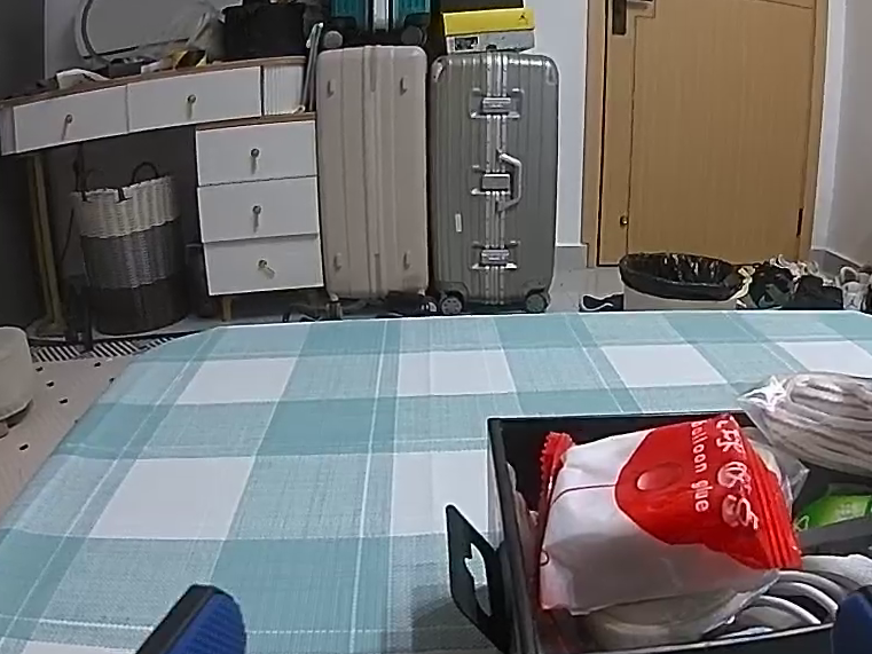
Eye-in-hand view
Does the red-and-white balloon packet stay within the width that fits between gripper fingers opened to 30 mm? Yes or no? no
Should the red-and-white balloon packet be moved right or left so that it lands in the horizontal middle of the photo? left
